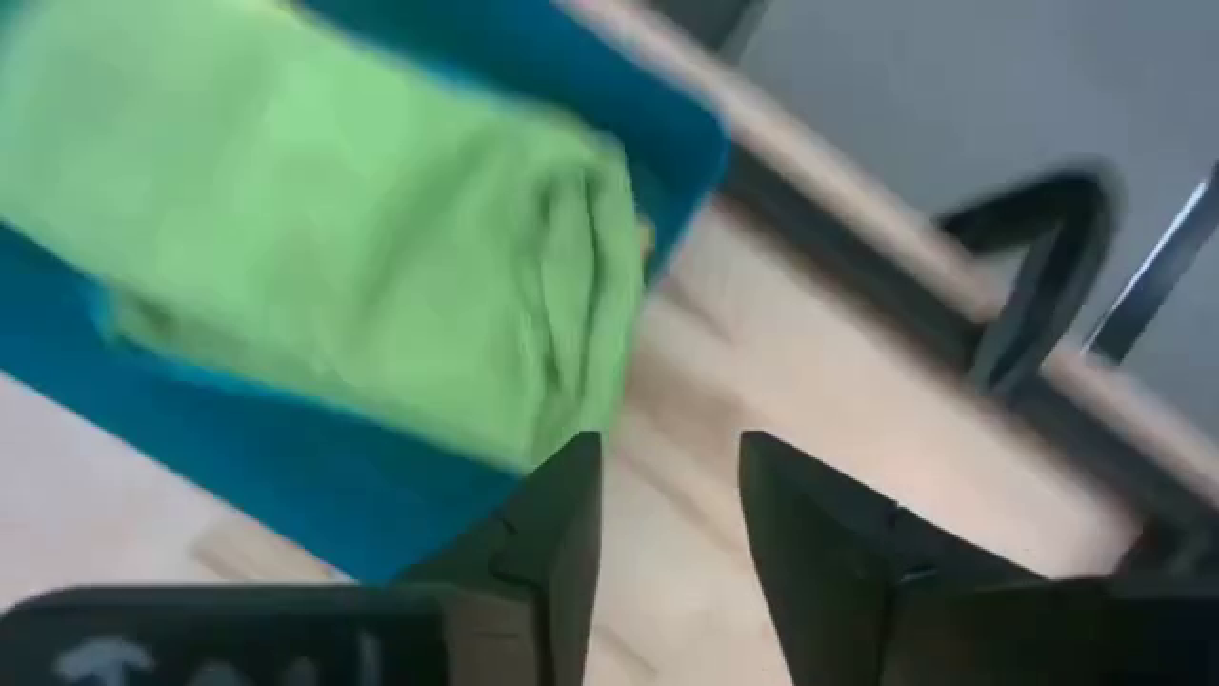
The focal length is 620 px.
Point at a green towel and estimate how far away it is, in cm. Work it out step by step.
Location: (349, 225)
Opposite edges: (256, 380), (366, 47)
Size in the image = √((366 - 256)² + (380 - 47)²) = 351 px
Real size ≈ 11.9 cm
Depth = focal length × real size / size in the image = 620 × 11.9 / 351 = 21.0 cm
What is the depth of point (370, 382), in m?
0.197
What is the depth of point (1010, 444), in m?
0.273
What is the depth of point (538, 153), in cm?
19.9
